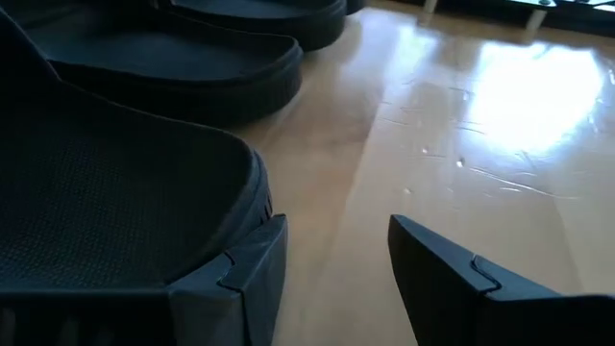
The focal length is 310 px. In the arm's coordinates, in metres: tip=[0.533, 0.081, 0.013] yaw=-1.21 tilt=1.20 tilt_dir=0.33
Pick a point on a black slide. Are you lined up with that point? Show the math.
Black slide: pixel (124, 221)
Going straight down, the gripper lands at: (333, 254)
Error right in the image ≈ -0.073 m
Error up in the image ≈ -0.001 m
Image right, in the arm's axes = (cos(yaw), sin(yaw)) = (cos(-1.21), sin(-1.21)) = (0.353, -0.936)
Image up, in the arm's axes = (-sin(yaw), cos(yaw)) = (0.936, 0.353)
Move = error right · image right + error up · image up = -0.073 · (0.353, -0.936) + (-0.001) · (0.936, 0.353) = (-0.027, 0.068) m
Target = tip + move = (0.533, 0.081) + (-0.027, 0.068) = (0.506, 0.149) m
Length of the move = √((-0.027)² + 0.068²) = 0.073 m
Lined up (within 0.02 m)? 0.073 ≥ 0.02, so no
